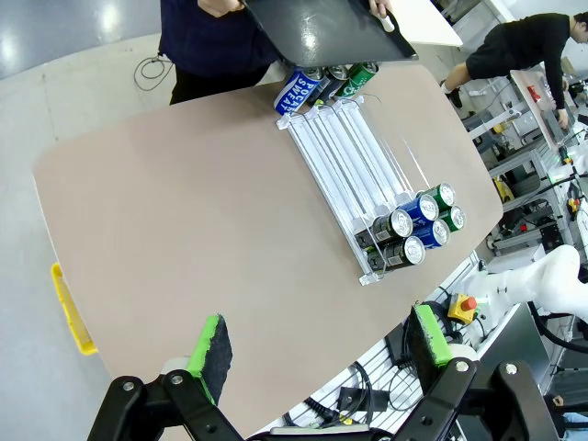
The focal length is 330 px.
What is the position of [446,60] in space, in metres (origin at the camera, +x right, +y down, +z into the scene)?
(1.607, -1.738, 2.966)

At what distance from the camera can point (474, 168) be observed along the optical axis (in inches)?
38.44

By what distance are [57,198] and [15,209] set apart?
103.0 cm

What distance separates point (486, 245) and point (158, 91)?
2.564m

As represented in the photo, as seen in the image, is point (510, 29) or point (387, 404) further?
point (510, 29)

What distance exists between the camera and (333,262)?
641 mm

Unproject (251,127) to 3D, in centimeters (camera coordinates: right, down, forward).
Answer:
(-8.4, -19.4, 64.2)

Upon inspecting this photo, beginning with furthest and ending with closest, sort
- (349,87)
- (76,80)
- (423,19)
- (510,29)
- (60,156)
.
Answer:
(510,29), (76,80), (423,19), (349,87), (60,156)

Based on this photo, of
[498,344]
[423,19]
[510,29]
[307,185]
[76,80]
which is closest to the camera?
[307,185]

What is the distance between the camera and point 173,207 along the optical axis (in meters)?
0.536

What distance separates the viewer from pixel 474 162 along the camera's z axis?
98.7cm

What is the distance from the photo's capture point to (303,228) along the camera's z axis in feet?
2.077

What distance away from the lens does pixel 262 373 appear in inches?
20.68

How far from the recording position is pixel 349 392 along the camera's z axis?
0.732 metres

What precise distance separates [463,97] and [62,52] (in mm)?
3317

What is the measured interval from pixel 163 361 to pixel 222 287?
0.158 metres

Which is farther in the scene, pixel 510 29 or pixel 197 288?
pixel 510 29

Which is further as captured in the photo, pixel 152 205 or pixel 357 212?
pixel 357 212

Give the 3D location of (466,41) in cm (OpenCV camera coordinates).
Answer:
(184.8, -196.0, 285.4)

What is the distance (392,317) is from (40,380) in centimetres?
134.0

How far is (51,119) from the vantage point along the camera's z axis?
1237mm

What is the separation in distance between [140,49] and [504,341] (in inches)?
86.11

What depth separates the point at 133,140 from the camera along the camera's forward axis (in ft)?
1.742
